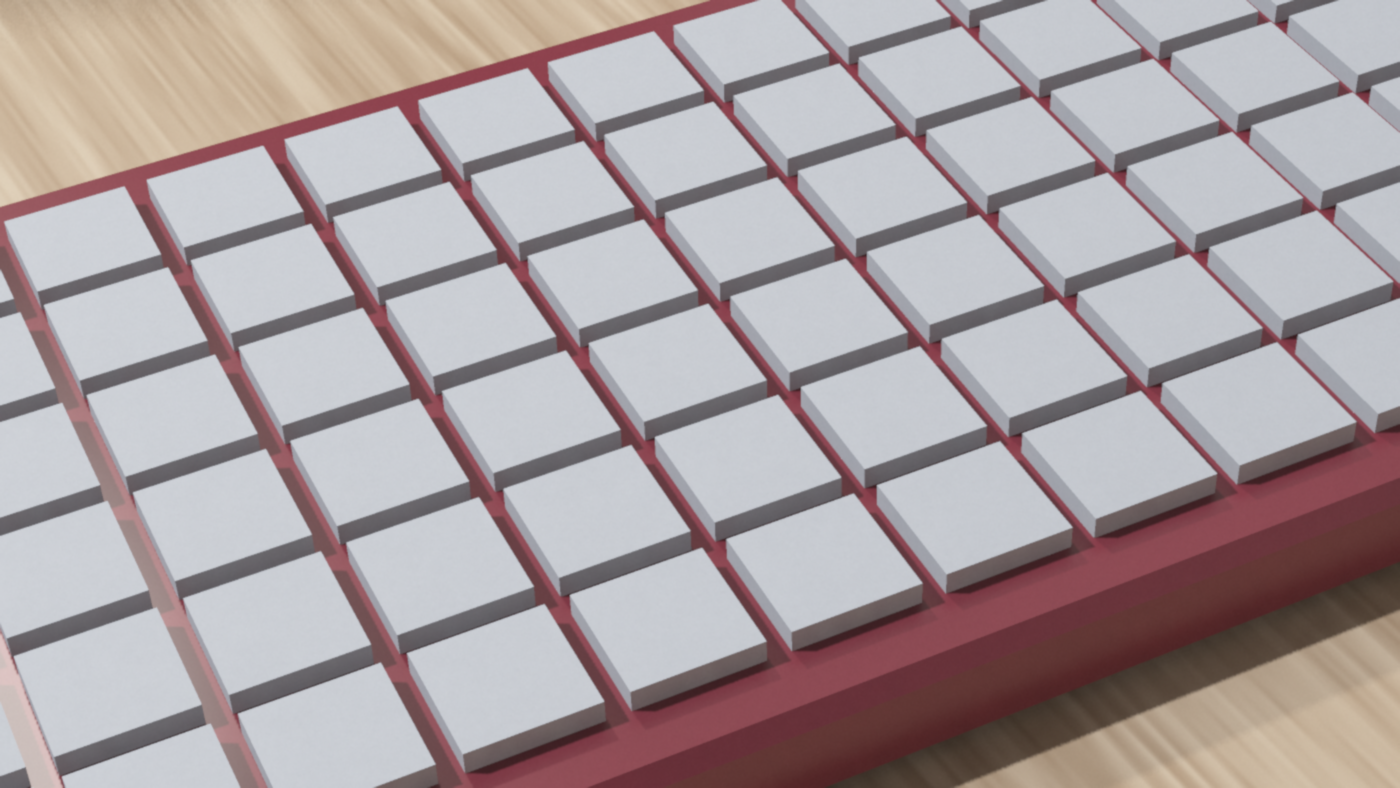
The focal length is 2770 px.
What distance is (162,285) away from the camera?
0.34 meters

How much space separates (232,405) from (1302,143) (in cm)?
14.1

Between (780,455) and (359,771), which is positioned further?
(780,455)

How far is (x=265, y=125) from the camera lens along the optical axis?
1.310ft

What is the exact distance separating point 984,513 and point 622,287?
59 mm

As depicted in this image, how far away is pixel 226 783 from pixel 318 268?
84 mm

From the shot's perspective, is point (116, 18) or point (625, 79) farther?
point (116, 18)

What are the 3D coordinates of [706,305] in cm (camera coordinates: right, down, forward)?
(0.1, -1.1, 33.9)

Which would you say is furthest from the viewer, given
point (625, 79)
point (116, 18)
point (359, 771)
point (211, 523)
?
point (116, 18)

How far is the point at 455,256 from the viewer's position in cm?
34.8

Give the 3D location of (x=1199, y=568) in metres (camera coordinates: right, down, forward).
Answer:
(0.056, 0.019, 0.308)

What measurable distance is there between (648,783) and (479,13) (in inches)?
6.56

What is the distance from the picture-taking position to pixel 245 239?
13.95 inches

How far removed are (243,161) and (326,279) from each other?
0.03 metres

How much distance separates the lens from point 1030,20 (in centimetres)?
38.3

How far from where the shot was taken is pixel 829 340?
0.33 meters

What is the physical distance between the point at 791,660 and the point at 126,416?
0.09 metres

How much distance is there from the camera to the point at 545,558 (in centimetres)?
30.7

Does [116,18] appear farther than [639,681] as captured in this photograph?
Yes

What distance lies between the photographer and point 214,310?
34.4cm

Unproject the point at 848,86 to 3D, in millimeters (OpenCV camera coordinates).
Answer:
(20, -41, 373)

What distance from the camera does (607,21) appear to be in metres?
0.42

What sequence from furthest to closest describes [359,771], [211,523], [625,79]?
[625,79], [211,523], [359,771]
